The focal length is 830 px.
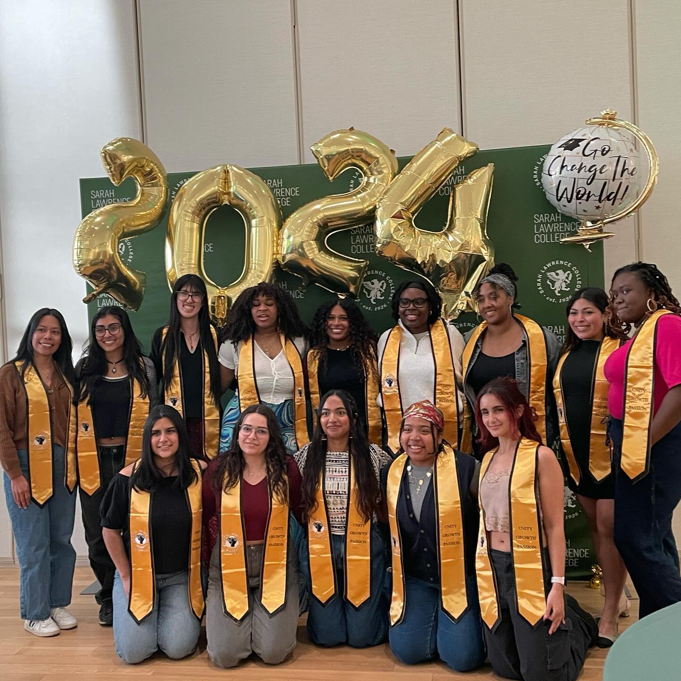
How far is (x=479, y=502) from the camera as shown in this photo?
3.11 meters

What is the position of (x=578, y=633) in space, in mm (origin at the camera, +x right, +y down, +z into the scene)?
(881, 1083, 3074)

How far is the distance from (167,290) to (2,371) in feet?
3.49

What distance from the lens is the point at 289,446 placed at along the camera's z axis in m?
3.72

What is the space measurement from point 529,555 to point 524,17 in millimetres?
3066

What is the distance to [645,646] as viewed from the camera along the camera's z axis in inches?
45.9

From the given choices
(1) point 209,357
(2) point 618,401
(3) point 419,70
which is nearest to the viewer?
(2) point 618,401

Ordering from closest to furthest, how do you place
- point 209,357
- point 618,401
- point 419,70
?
point 618,401, point 209,357, point 419,70

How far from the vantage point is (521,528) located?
297 centimetres

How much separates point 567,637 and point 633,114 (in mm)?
2903

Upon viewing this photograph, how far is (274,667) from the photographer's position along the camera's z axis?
3195 millimetres

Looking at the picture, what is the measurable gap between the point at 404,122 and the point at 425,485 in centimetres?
234

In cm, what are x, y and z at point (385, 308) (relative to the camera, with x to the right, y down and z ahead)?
(23, -17, 427)

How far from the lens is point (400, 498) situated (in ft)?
10.6

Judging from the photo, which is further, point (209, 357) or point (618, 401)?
point (209, 357)

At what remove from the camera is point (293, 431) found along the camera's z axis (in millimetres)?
3777

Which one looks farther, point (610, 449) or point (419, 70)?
point (419, 70)

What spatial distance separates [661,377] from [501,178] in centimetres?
164

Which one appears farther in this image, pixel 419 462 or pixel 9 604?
pixel 9 604

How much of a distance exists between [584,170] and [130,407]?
2.32 metres

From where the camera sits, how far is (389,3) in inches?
186

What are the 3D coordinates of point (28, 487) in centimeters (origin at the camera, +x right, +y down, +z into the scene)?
(-137, 65, 364)

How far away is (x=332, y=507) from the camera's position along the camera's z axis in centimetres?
334
